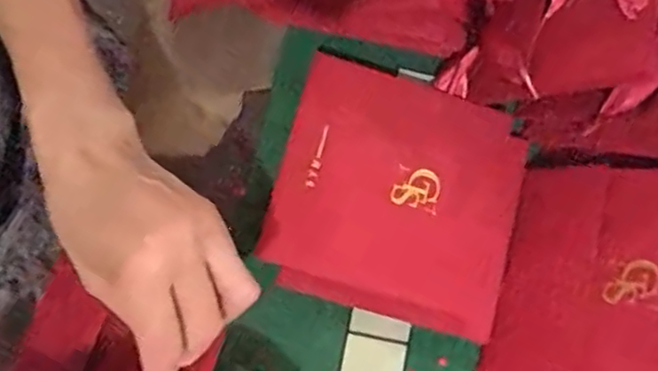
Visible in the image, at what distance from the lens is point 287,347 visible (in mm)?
399

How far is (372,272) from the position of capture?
15.32 inches

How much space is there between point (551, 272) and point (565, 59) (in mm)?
136

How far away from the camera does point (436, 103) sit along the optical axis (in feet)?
1.378

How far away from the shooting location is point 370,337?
1.327 ft

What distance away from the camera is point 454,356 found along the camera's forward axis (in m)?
0.402

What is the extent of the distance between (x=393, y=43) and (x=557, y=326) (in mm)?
211

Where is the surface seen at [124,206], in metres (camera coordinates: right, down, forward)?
(-0.094, 0.010, 0.291)

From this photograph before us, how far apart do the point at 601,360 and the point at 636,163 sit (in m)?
0.119

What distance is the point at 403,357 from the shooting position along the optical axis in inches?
15.92

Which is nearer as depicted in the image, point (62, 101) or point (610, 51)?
point (62, 101)

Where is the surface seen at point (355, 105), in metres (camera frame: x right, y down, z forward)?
(0.017, -0.053, 0.413)

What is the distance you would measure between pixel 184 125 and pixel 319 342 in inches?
6.58

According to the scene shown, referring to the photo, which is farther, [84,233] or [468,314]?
[468,314]

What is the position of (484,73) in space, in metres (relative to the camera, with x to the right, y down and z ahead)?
(0.103, -0.074, 0.417)

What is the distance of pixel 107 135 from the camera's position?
0.309 metres

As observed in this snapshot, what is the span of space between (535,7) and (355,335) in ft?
0.778

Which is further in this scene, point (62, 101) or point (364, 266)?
point (364, 266)

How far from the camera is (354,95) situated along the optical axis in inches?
16.33

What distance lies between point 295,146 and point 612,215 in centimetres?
19.7

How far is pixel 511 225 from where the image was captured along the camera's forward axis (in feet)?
1.345
